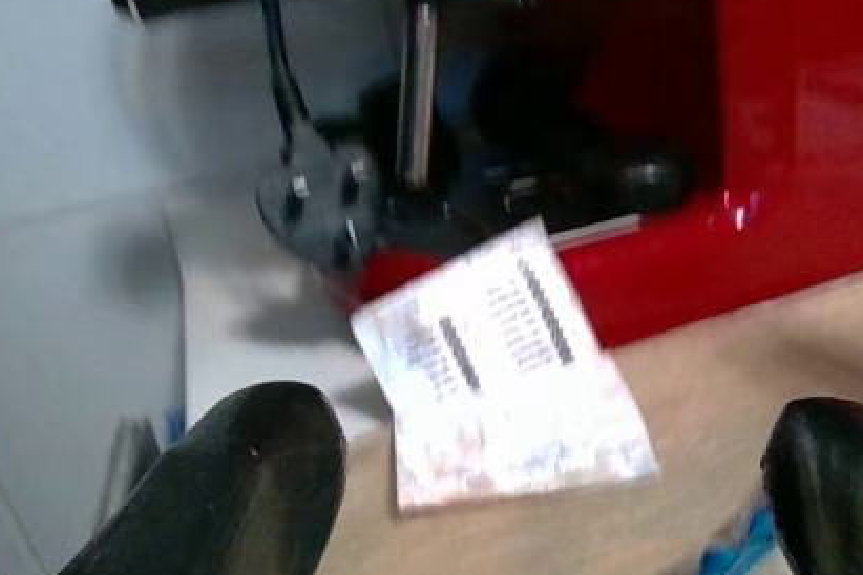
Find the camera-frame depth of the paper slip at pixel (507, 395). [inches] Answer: approx. 11.0 inches
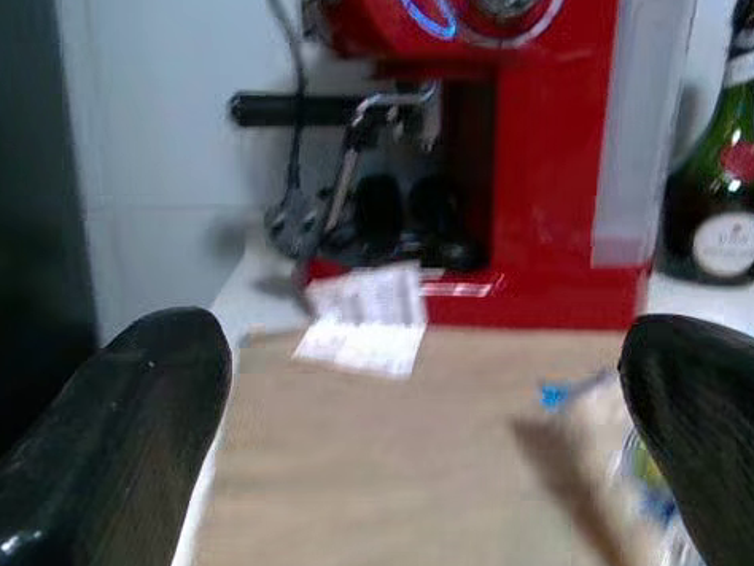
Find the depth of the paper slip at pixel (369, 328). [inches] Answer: approx. 17.3 inches
